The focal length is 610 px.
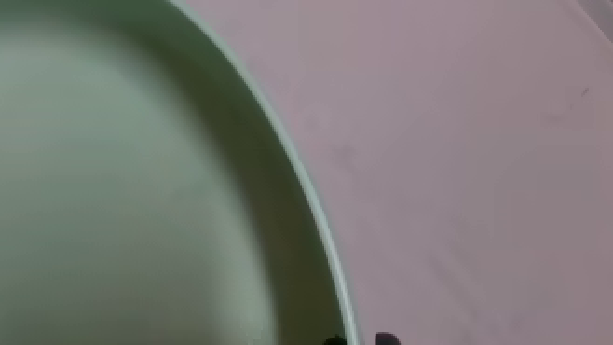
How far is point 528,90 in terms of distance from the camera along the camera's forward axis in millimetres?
434

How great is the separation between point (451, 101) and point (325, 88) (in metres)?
0.100

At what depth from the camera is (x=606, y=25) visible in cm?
44.8

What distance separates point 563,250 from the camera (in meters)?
0.455

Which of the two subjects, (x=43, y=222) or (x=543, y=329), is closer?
(x=43, y=222)

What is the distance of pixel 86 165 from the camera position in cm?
14.3

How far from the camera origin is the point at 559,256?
1.501ft

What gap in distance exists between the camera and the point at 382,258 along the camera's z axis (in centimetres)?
50.6

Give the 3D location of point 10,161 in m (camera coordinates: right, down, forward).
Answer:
(-0.071, -0.003, 0.150)

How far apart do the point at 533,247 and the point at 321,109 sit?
200 millimetres

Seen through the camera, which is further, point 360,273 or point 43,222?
point 360,273

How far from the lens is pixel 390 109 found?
1.536 ft

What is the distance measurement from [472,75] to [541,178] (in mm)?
94

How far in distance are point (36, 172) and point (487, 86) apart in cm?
36.2

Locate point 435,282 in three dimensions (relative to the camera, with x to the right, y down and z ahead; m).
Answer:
(0.108, 0.091, 0.497)

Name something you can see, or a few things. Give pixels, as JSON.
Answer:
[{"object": "pale cyan plate", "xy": [41, 243]}]

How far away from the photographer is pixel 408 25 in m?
0.448
